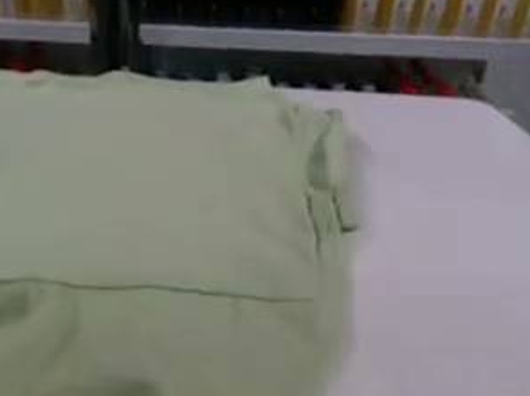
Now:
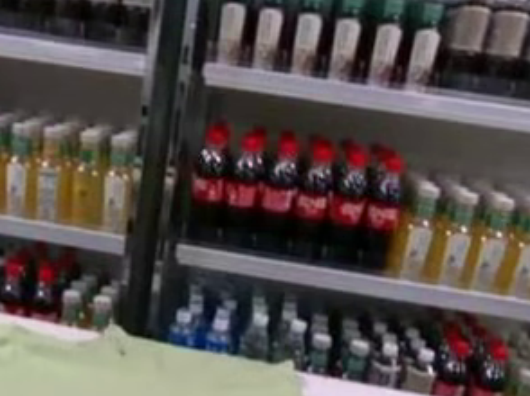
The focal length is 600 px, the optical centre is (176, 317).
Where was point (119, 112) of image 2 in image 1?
out of view
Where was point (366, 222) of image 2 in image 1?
out of view
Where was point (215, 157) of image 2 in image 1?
out of view
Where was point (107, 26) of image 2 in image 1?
out of view
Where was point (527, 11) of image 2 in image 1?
out of view
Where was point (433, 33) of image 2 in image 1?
out of view
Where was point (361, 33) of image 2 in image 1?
out of view
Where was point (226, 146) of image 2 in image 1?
out of view
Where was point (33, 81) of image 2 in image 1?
out of view
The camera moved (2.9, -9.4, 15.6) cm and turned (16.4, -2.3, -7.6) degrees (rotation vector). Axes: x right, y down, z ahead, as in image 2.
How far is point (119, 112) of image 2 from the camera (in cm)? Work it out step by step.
In image 1: out of view, so can't triangulate
Depth: about 150.1 cm
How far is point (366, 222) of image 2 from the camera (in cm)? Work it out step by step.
In image 1: out of view, so can't triangulate
Depth: about 119.9 cm
